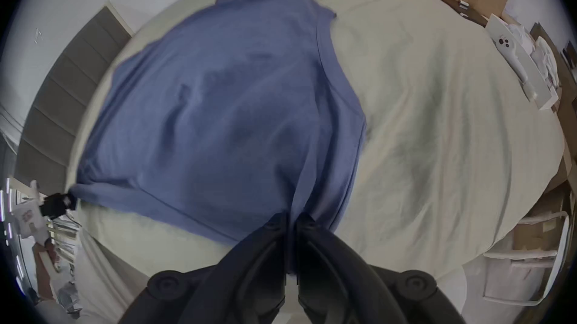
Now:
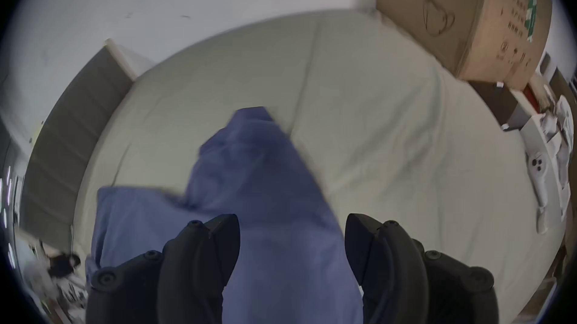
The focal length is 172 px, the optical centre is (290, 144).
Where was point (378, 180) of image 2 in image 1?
[344, 3]
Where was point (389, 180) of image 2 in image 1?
[352, 3]
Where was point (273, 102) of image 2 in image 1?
out of view
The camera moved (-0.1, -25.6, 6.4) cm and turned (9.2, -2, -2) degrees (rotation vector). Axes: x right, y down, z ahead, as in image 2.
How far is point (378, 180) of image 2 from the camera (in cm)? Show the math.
In image 1: (344, 3)
Lens distortion: too large to triangulate
Depth ≈ 20.0 cm
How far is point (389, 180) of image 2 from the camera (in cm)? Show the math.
In image 1: (352, 3)
Lens distortion: too large to triangulate
Depth ≈ 19.6 cm
